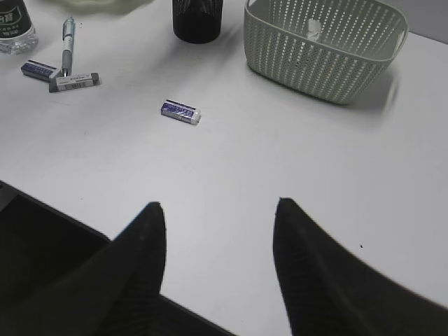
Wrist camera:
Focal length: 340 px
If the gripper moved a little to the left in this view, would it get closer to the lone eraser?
yes

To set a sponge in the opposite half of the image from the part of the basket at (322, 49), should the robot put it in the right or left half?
left

